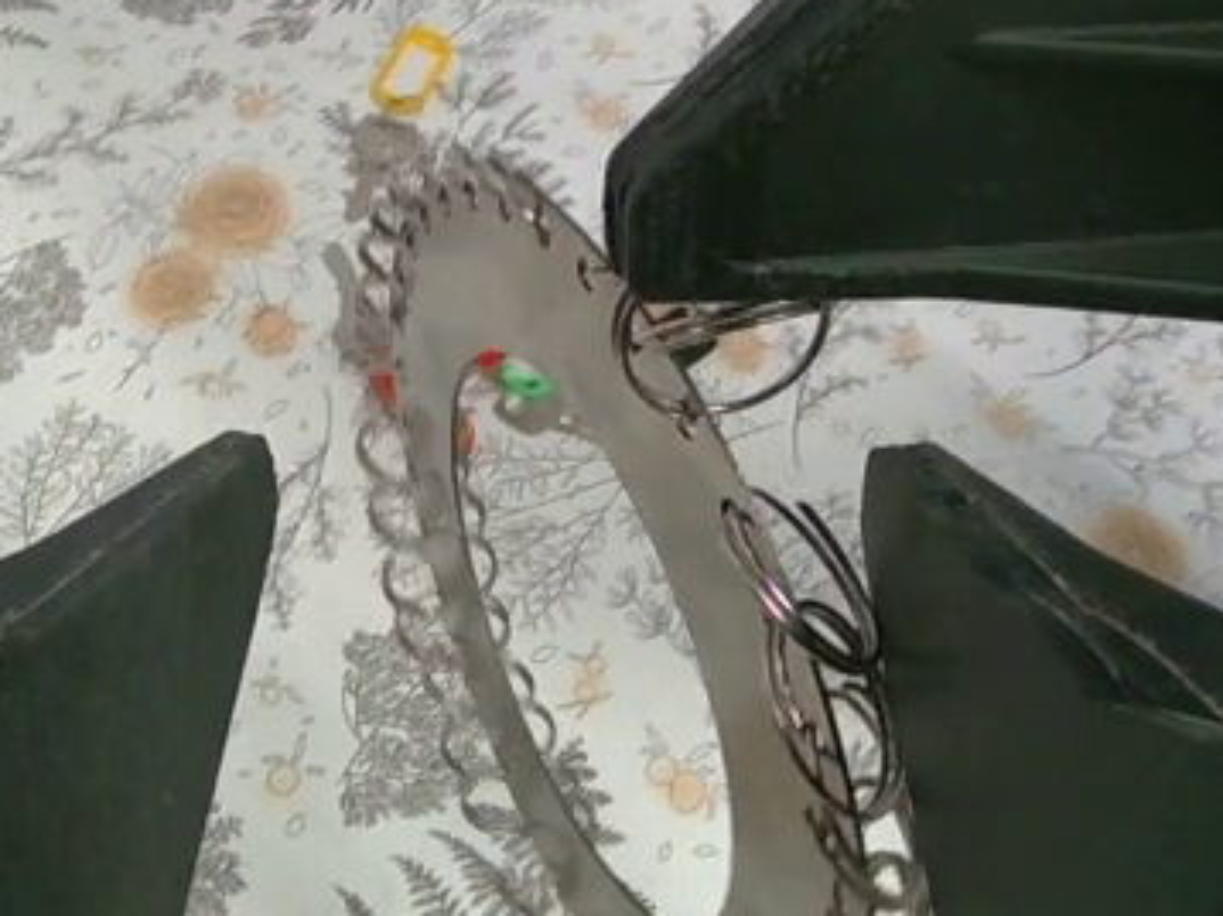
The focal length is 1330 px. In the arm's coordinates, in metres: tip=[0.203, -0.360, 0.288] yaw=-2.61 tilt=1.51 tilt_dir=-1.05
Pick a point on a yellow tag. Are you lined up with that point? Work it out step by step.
Yellow tag: at (408, 83)
Where the gripper would land if it went straight down: (562, 474)
Gap right in the picture ≈ -0.019 m
Gap up in the picture ≈ 0.324 m
Picture right, in the arm's axes = (cos(yaw), sin(yaw)) = (cos(-2.61), sin(-2.61)) = (-0.862, -0.507)
Picture up, in the arm's axes = (-sin(yaw), cos(yaw)) = (0.507, -0.862)
Move = gap right × picture right + gap up × picture up = -0.019 × (-0.862, -0.507) + 0.324 × (0.507, -0.862) = (0.181, -0.270) m
Goal = tip + move = (0.203, -0.360) + (0.181, -0.270) = (0.384, -0.630) m
Length of the move = √(0.181² + (-0.270)²) = 0.325 m
Lined up (within 0.02 m)? 0.325 ≥ 0.02, so no
